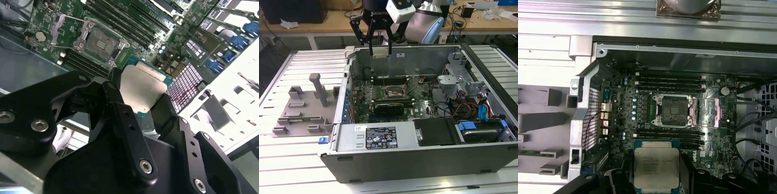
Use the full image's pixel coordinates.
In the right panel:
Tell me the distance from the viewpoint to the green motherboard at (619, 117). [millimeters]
Depth: 367 mm.
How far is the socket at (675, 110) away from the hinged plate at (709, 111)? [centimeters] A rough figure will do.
Looks like 8 cm.
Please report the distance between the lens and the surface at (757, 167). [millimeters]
372 mm or so.
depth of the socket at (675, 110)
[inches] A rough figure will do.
The camera is 14 in from the socket at (675, 110).
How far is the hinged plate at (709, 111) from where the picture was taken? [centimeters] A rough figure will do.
Depth: 37 cm.
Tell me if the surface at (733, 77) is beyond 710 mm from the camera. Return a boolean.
False
